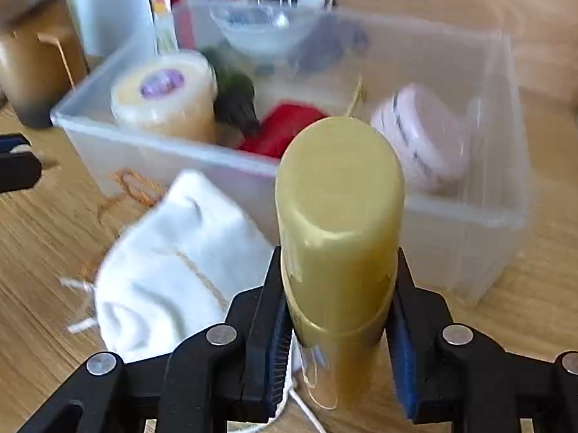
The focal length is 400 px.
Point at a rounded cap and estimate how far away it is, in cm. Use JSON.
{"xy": [338, 178], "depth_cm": 7.4}
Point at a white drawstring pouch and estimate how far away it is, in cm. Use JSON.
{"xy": [171, 276], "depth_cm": 14.8}
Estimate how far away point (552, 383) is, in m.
0.06
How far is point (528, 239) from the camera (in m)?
0.22
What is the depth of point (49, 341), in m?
0.17
